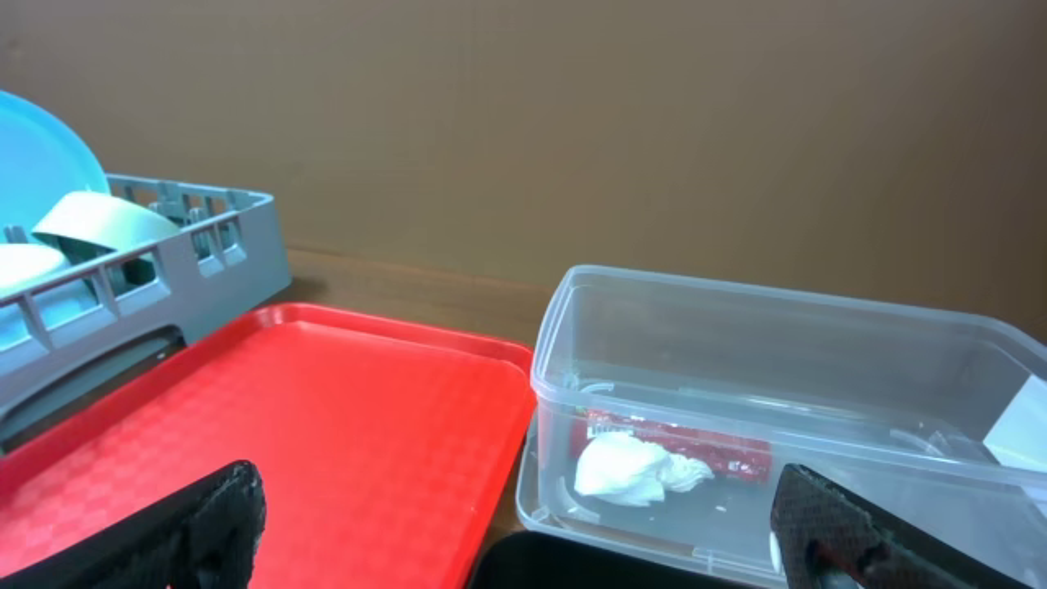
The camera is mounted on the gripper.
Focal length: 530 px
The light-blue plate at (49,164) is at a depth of 22 inches.
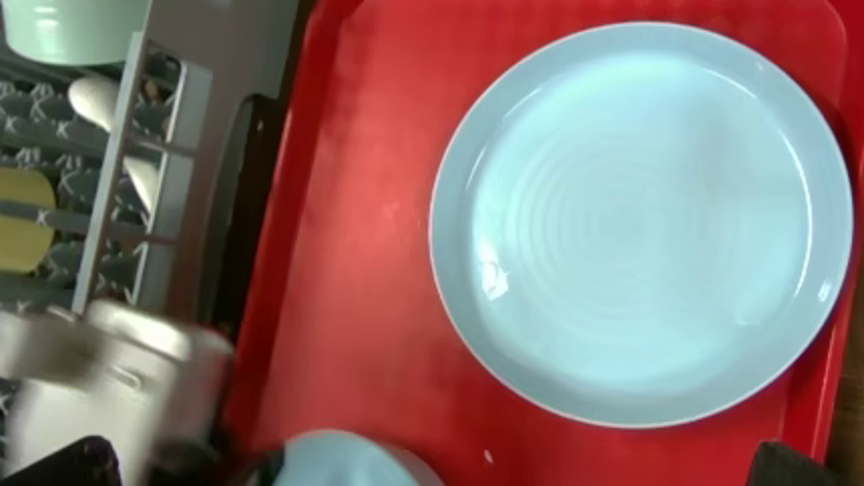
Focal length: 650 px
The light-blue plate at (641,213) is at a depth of 12 inches.
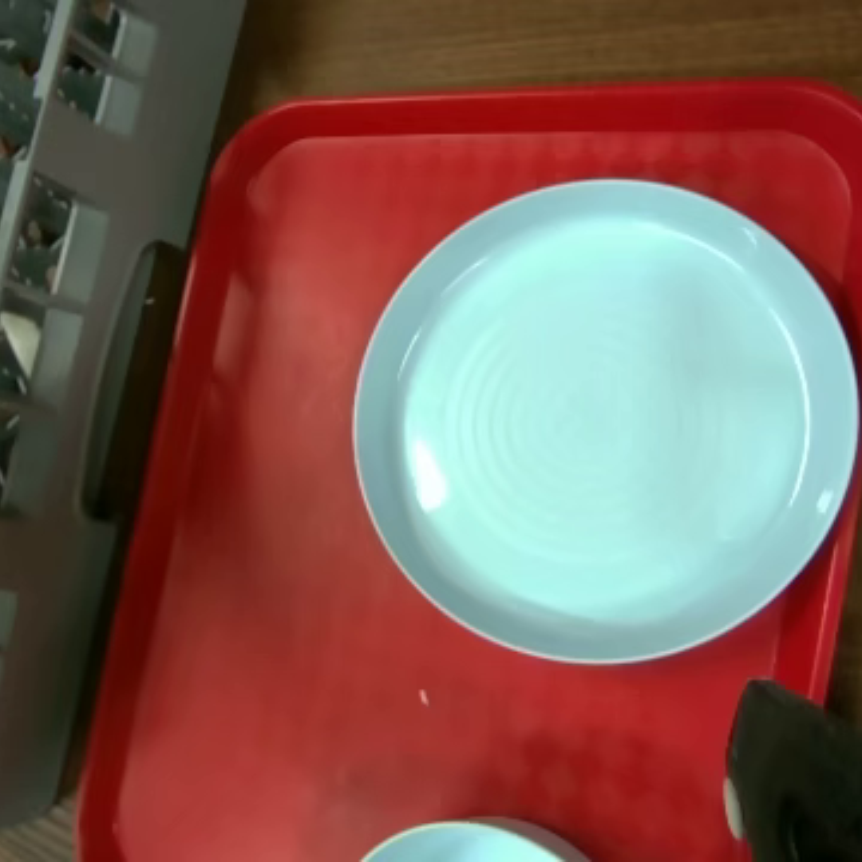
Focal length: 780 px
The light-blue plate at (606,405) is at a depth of 12 inches.
